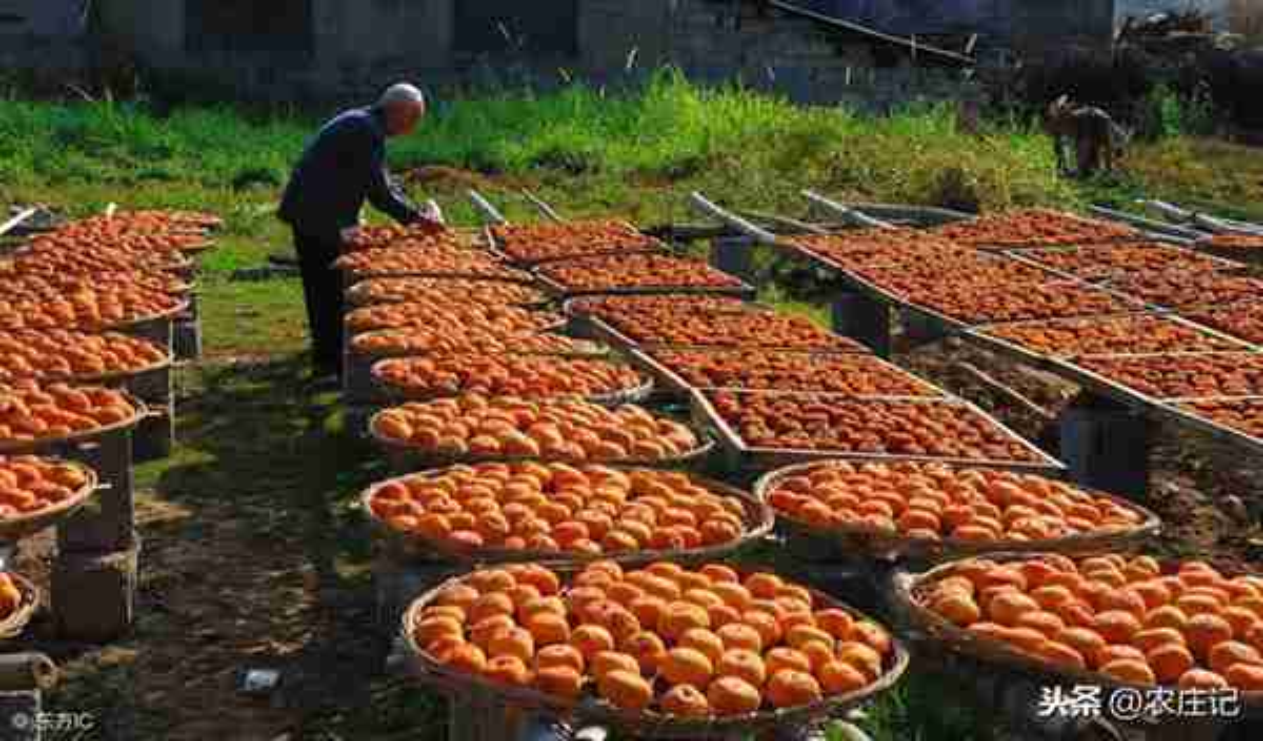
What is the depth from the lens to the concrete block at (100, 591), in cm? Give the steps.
Edges: (94, 554), (94, 641)
Actual span across the view ~ 27.9 cm
Apparent span = 641 - 554 = 87 px
Focal length ~ 1790 px
Distance from the camera = focal length * actual span / apparent span = 1790 * 27.9 / 87 = 574.0 cm
